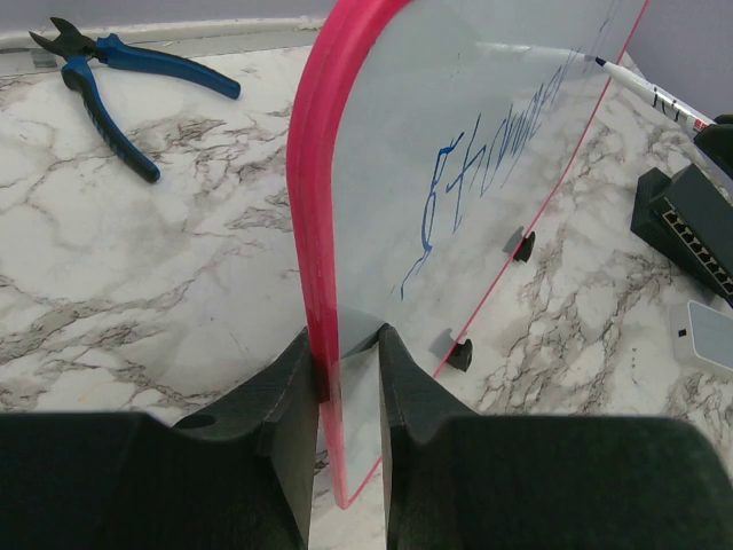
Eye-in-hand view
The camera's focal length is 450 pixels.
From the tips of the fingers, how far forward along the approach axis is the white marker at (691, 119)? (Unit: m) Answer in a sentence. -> Projected onto the approach axis, the distance from the fingertips to the white marker at (691, 119) comes to 0.152 meters.
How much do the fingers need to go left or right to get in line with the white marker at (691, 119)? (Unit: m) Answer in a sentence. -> The left/right gap between the gripper fingers and the white marker at (691, 119) measures 0.191 meters right.
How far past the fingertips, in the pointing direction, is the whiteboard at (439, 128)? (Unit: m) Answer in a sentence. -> For the fingertips to be even with the whiteboard at (439, 128), the arm must advance 0.018 meters.
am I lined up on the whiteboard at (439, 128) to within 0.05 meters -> No
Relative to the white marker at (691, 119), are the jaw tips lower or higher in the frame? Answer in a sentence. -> The jaw tips are lower in the frame.
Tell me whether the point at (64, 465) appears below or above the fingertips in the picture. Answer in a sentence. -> The point at (64, 465) appears below the fingertips in the picture.
